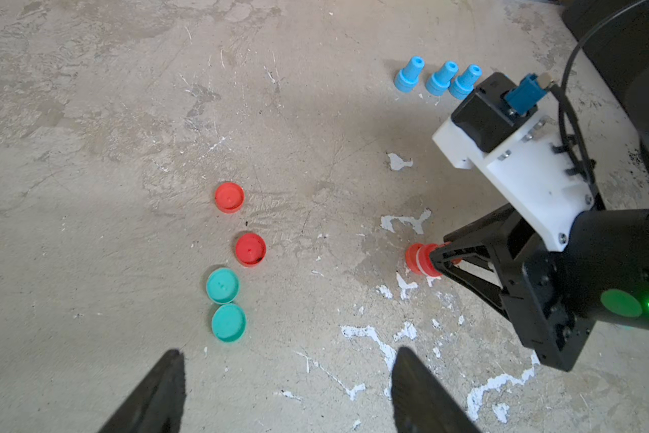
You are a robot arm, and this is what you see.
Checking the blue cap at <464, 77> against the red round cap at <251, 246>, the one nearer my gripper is the red round cap.
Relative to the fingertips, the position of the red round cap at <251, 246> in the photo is higher.
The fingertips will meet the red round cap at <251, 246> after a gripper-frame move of 1.4 inches left, 3.8 inches down and 6.9 inches forward.
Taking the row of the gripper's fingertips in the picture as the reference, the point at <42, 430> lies below it.
